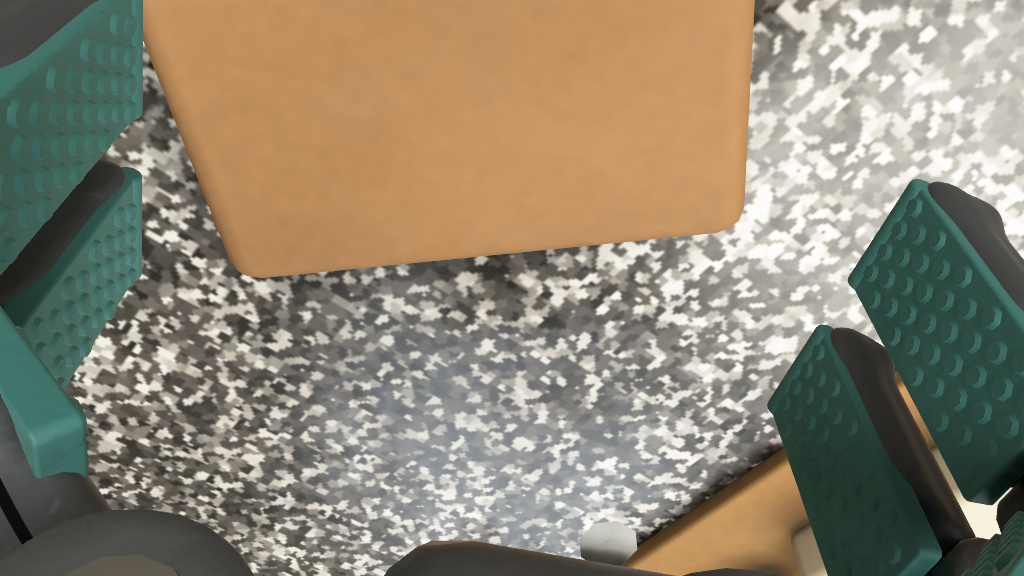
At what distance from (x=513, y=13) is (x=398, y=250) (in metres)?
0.070

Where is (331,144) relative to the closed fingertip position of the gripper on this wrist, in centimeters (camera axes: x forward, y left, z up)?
(7.1, 4.3, 2.5)

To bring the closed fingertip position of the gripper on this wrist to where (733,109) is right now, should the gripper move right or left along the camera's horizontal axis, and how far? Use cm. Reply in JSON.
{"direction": "right", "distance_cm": 5.3}

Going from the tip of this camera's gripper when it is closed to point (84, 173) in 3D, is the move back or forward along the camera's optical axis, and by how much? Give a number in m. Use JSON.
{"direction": "back", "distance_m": 0.029}

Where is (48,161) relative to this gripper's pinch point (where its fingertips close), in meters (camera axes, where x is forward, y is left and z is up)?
(-0.038, 0.052, 0.005)

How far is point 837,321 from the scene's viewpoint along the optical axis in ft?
0.909

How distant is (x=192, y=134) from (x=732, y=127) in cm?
13.0

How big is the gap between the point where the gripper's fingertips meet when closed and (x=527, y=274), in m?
0.130

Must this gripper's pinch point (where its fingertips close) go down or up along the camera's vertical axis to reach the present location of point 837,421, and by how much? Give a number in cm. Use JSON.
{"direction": "down", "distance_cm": 3.1}

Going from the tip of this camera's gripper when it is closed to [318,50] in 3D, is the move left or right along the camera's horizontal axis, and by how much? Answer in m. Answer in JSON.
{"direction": "left", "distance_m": 0.043}

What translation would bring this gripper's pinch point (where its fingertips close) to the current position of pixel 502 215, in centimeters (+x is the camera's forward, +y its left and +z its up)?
(8.4, 0.2, 0.9)

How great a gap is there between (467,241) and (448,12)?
61mm

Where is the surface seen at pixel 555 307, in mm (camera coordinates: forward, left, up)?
(274, -14, -6)

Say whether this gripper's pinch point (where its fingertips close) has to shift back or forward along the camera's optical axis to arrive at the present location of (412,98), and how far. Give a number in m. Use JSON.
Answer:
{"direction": "forward", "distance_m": 0.064}

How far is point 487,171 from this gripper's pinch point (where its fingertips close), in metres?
0.078

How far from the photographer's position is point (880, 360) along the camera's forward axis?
14.1 centimetres

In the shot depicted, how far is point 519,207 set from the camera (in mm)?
218

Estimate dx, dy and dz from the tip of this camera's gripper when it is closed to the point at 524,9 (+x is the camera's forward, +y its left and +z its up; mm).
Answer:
(51, -3, 51)

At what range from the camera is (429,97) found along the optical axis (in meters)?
0.200

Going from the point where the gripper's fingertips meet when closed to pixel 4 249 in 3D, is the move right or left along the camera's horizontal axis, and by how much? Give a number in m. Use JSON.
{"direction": "left", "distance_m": 0.053}
